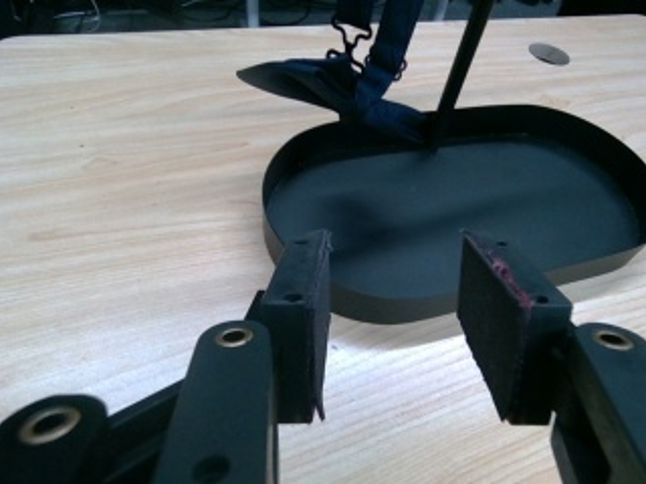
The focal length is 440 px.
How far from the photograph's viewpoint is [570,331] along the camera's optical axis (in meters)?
0.069

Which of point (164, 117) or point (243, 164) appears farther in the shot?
point (164, 117)

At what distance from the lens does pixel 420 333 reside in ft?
0.824

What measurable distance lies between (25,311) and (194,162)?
0.140 m

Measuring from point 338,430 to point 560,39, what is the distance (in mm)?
541

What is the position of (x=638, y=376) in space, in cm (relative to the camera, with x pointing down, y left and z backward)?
(1.8, -4.3, -5.6)

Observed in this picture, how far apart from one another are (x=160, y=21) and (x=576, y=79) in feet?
5.303

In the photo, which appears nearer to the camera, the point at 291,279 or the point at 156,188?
the point at 291,279

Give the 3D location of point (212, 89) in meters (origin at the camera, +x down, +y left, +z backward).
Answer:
(-0.129, 0.092, -0.377)

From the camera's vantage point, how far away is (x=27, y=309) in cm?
24.0

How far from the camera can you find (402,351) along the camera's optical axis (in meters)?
0.243

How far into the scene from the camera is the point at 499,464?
210mm

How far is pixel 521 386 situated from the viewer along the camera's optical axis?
0.074 metres

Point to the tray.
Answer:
(269,216)

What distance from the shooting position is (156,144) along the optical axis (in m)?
0.329

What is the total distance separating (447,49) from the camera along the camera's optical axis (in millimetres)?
470

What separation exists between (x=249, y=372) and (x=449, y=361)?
0.204 metres

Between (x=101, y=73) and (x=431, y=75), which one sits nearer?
(x=101, y=73)
